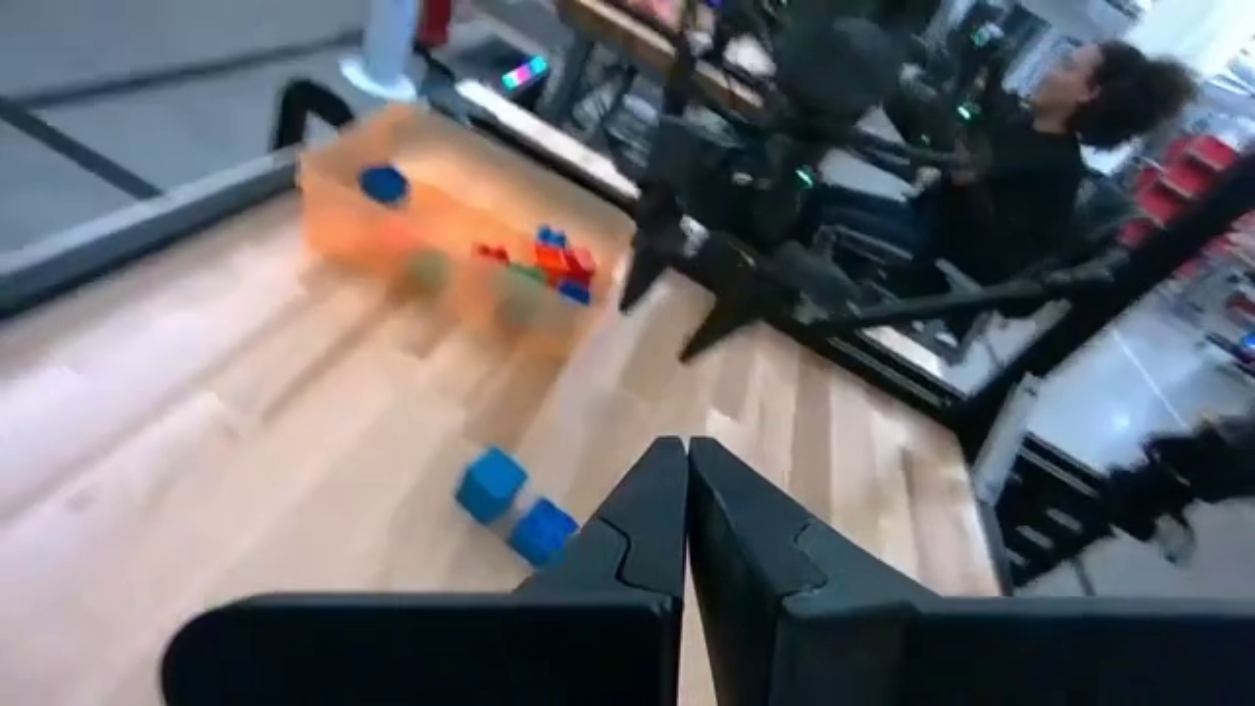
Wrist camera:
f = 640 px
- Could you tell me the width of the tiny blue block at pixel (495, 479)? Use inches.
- About 1.6 in
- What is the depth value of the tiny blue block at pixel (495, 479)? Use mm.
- About 387 mm
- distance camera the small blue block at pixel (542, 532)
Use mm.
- About 385 mm
